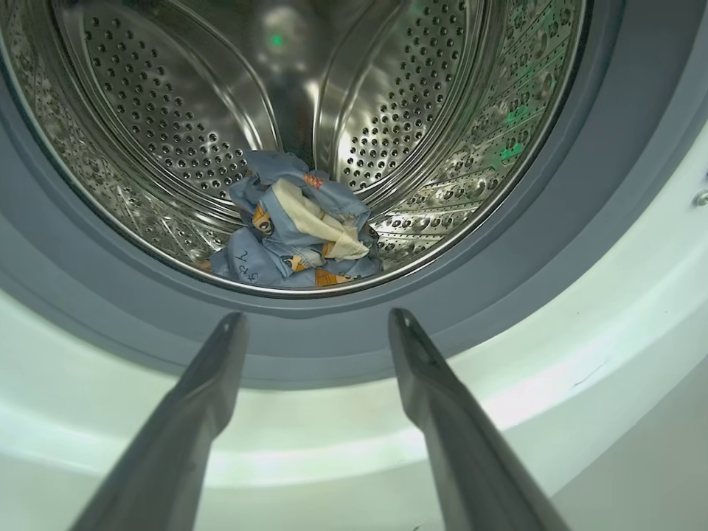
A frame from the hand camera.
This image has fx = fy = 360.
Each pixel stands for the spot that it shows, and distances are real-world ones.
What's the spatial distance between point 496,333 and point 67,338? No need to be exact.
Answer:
23 centimeters.
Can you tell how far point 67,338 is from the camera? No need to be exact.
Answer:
15 centimeters.
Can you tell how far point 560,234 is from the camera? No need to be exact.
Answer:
20 centimeters.
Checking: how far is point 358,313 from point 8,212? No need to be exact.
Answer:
19 centimeters.
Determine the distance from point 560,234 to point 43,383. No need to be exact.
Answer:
28 centimeters.
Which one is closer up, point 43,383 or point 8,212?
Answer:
Point 8,212.
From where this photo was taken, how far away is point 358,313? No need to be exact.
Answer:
24 centimeters.
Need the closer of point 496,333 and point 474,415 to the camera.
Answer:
Point 474,415.
